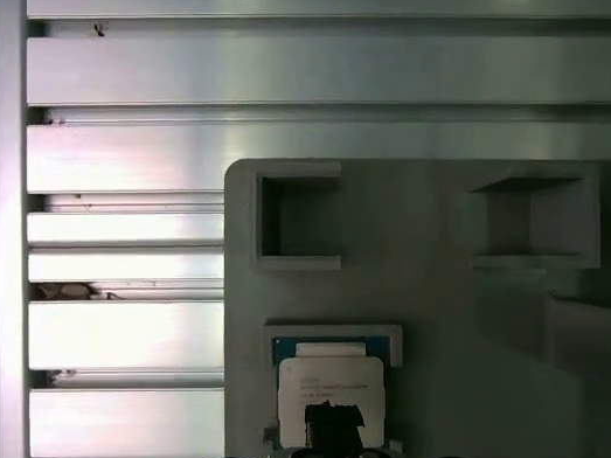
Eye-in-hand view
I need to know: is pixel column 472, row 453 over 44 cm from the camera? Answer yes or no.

No

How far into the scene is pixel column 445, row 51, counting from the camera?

Somewhere near 21.2 cm.

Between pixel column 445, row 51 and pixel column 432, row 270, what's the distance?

They're about 9.9 cm apart.

